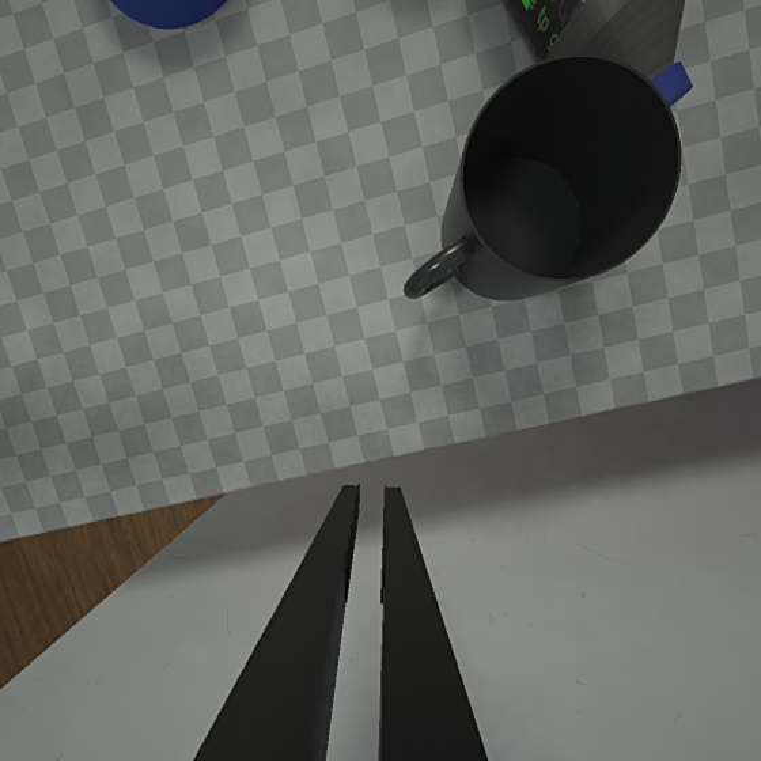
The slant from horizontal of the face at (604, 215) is 89°.
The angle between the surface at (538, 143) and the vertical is 1°.
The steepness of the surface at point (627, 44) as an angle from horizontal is 46°.
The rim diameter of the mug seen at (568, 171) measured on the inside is 8.6 centimetres.
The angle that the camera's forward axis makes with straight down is 8°.
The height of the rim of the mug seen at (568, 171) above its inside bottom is 7.3 centimetres.
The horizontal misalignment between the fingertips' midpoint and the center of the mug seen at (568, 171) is 15.4 centimetres.
